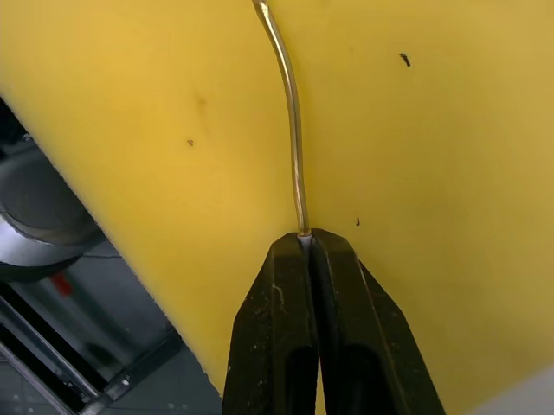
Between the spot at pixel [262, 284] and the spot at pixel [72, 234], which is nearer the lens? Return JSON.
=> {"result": "spot at pixel [262, 284]"}
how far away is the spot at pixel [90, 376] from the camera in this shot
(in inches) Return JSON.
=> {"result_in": 33.8}
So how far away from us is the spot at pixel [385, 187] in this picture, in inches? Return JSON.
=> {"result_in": 4.1}
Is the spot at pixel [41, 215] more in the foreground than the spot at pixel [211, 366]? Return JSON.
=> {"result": false}
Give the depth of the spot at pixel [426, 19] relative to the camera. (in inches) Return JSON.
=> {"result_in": 3.8}
